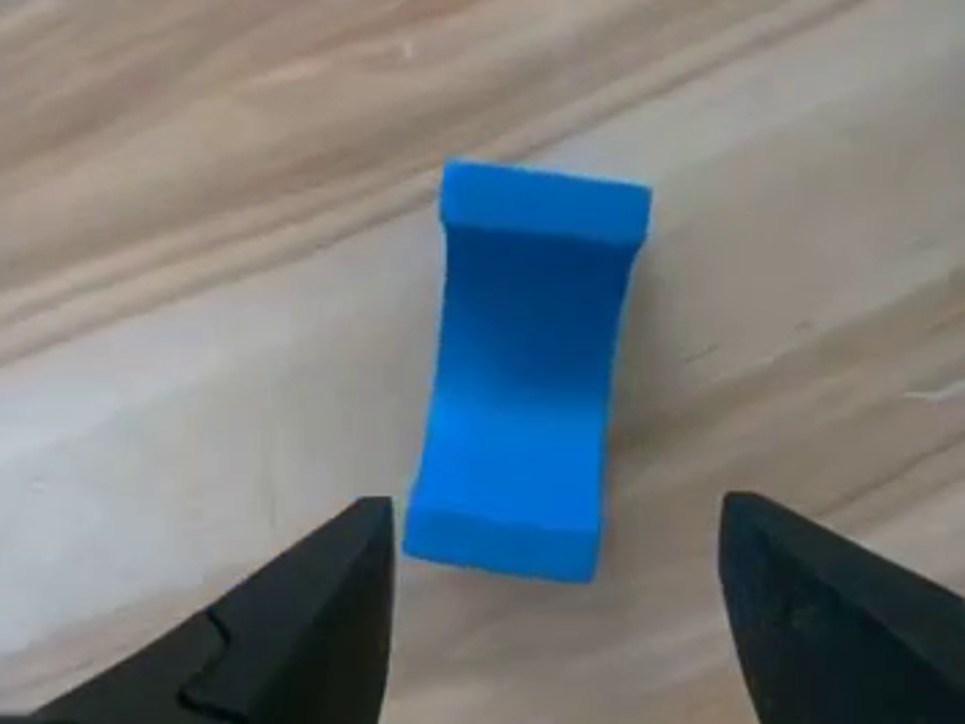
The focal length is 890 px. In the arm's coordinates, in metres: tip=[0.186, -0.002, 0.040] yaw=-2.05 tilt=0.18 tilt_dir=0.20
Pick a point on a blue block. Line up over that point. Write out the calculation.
Blue block: at (527, 371)
Where the gripper would land: (571, 451)
Gap right in the image ≈ -0.007 m
Gap up in the image ≈ 0.011 m
Image right, in the arm's axes = (cos(yaw), sin(yaw)) = (cos(-2.05), sin(-2.05)) = (-0.461, -0.887)
Image up, in the arm's axes = (-sin(yaw), cos(yaw)) = (0.887, -0.461)
Move = gap right · image right + gap up · image up = -0.007 · (-0.461, -0.887) + 0.011 · (0.887, -0.461) = (0.013, 0.001) m
New position = tip + move = (0.186, -0.002) + (0.013, 0.001) = (0.199, -0.001) m
Distance to move = √(0.013² + 0.001²) = 0.013 m
Lined up already (within 0.02 m)? 0.013 < 0.02, so yes
